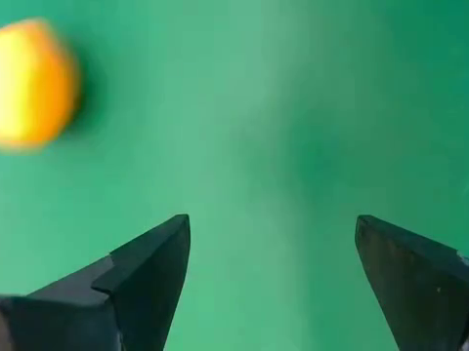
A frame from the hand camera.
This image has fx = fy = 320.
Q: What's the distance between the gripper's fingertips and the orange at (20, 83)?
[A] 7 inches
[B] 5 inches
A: A
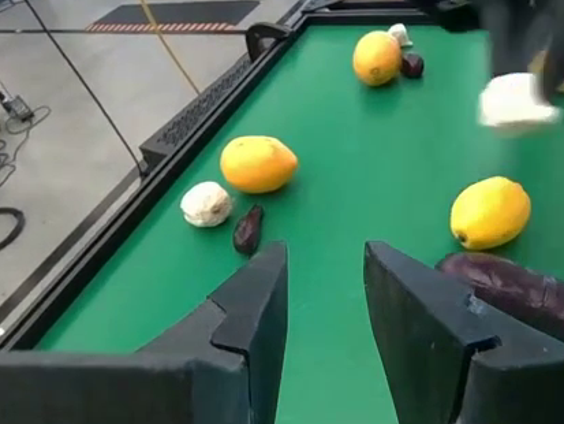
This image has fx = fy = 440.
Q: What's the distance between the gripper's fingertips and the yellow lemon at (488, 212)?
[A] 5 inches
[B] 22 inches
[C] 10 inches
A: C
